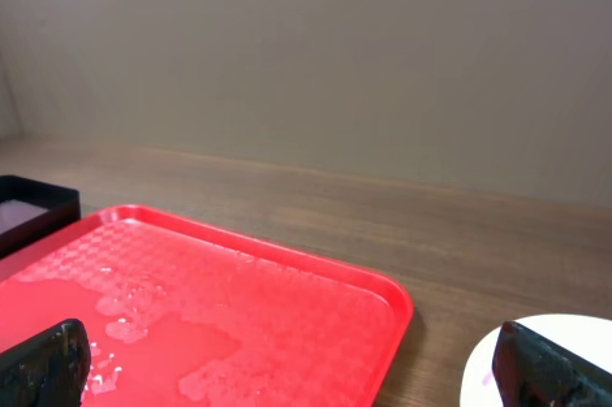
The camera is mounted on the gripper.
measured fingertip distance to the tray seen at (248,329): 279 millimetres.
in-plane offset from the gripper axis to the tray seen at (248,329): Left by 38 millimetres, then down by 188 millimetres.
